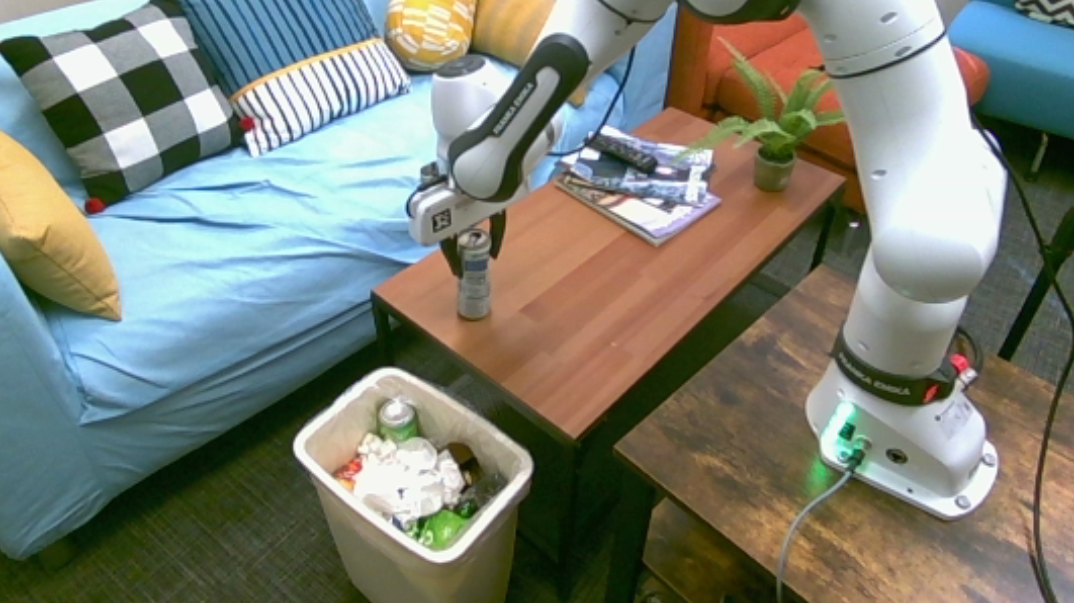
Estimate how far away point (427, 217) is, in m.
1.122
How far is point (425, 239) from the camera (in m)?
1.140
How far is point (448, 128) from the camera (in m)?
1.069
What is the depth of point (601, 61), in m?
0.890
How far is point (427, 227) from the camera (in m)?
1.131
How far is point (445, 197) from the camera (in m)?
1.128
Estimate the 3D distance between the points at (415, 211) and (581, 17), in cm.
39.3
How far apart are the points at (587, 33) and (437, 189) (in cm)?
36.0
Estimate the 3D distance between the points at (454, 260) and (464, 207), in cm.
9.4
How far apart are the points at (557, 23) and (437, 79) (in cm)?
22.2
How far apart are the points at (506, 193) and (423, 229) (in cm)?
19.2
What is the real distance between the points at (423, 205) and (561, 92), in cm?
31.0
